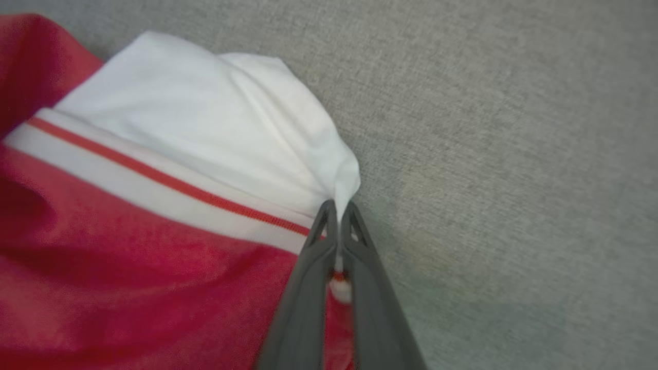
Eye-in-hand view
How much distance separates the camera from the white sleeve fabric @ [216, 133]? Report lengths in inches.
4.1in.
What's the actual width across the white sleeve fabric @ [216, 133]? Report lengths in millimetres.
54mm.
